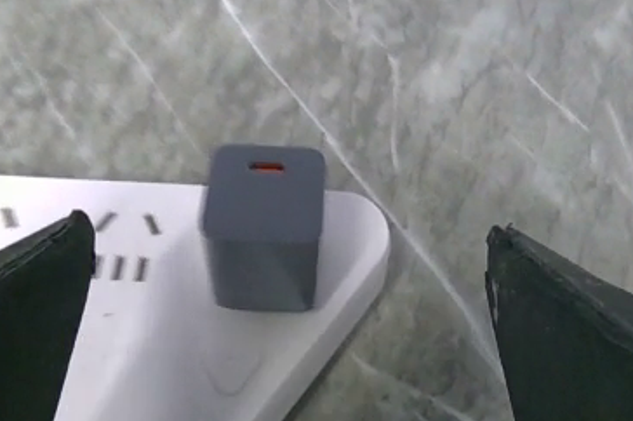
**Question:** With respect to the TCP, which is closer, the white triangular power strip at x=181, y=383 or the dark grey plug at x=266, y=192? Answer in a sentence.
**Answer:** The jaws are nearer to one of the white triangular power strip at x=181, y=383 and the dark grey plug at x=266, y=192, namely the dark grey plug.

